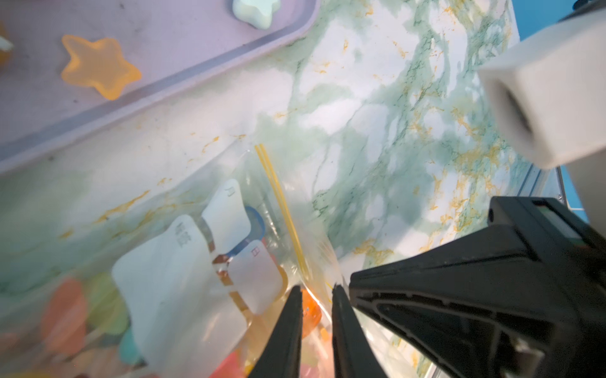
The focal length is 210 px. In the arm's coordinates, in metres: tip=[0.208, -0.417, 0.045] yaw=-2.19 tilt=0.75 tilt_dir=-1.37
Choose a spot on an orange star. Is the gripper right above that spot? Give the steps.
Orange star: pixel (98, 65)
Spot straight below the gripper: (284, 274)
Offset right in the image ≈ -0.078 m
Offset up in the image ≈ 0.088 m
Image right, in the arm's axes = (cos(yaw), sin(yaw)) = (cos(-2.19), sin(-2.19)) = (-0.580, -0.814)
Image up, in the arm's axes = (-sin(yaw), cos(yaw)) = (0.814, -0.580)
Move = offset right × image right + offset up × image up = -0.078 × (-0.580, -0.814) + 0.088 × (0.814, -0.580) = (0.117, 0.012) m
Target = tip + move = (0.208, -0.417) + (0.117, 0.012) = (0.325, -0.405) m
Length of the move = √(0.117² + 0.012²) = 0.118 m
Lined up (within 0.02 m)? 0.118 ≥ 0.02, so no
